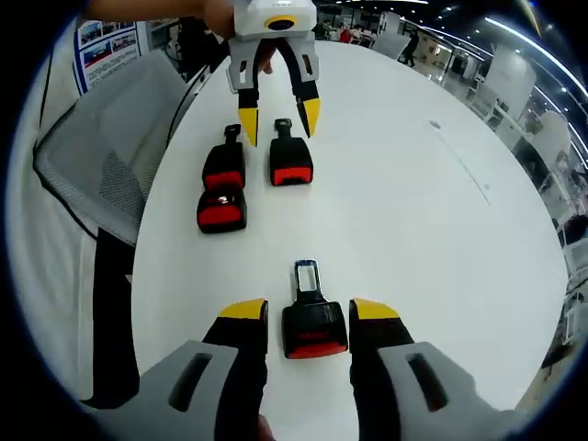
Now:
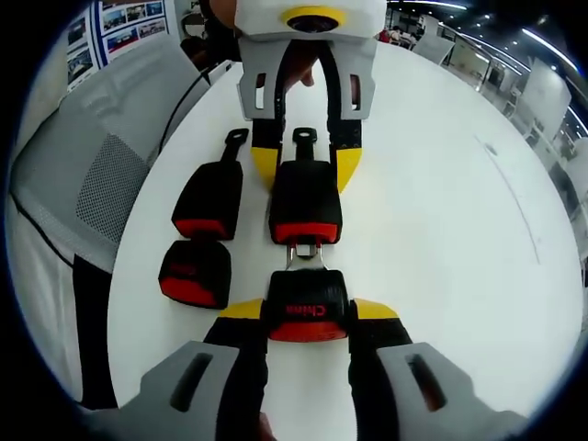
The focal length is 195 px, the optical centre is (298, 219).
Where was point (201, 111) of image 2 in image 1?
[196, 112]
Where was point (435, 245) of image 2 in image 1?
[383, 183]
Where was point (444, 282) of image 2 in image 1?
[393, 204]
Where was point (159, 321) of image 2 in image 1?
[191, 252]
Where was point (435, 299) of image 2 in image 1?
[388, 214]
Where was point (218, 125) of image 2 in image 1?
[215, 121]
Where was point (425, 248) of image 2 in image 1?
[375, 184]
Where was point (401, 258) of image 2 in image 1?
[357, 190]
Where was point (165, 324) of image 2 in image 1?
[198, 253]
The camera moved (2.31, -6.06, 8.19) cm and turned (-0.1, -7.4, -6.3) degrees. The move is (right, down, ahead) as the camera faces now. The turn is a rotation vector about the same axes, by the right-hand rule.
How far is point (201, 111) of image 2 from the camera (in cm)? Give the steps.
Match in image 1: (196, 112)
Lens distortion: too large to triangulate
Depth by eye ≈ 27.8 cm
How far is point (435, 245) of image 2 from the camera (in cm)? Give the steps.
Match in image 1: (383, 183)
Lens distortion: too large to triangulate
Depth by eye ≈ 15.0 cm
